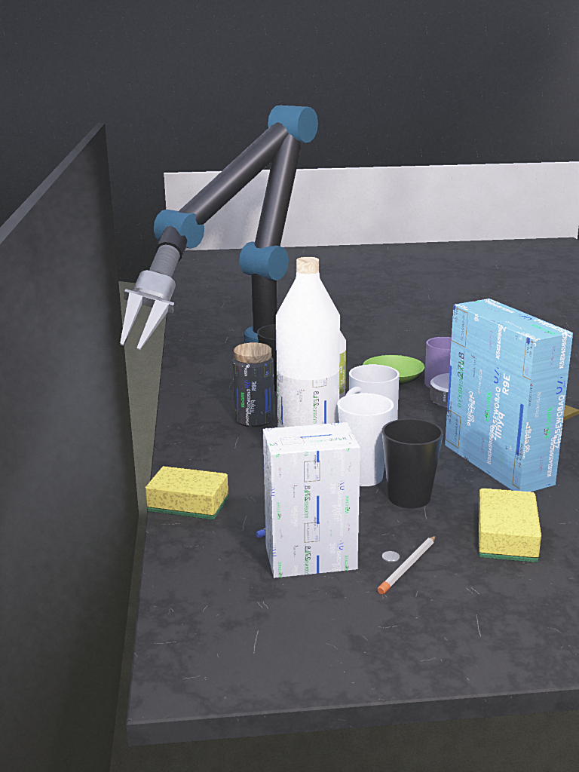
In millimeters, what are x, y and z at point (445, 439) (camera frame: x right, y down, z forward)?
(240, 83, 1367)

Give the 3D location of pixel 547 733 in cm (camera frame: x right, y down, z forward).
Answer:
(57.3, 77.0, 198.1)

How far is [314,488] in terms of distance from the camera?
3.331 ft

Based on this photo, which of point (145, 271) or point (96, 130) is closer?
point (145, 271)

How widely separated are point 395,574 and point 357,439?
0.774 ft

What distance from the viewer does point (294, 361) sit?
1.209 m

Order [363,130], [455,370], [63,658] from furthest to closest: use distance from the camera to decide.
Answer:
[363,130] > [63,658] > [455,370]

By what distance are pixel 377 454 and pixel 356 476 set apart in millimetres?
223

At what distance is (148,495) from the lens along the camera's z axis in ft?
3.898

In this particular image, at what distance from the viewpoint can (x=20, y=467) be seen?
3.857ft

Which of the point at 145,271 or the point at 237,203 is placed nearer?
the point at 145,271

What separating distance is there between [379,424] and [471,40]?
341.4cm

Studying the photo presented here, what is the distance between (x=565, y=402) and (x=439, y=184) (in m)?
1.194

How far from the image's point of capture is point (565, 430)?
141.6cm

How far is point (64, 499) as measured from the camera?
149.8 centimetres

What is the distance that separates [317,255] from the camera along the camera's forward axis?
2.480 m

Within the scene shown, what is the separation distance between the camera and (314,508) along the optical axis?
1.025 metres
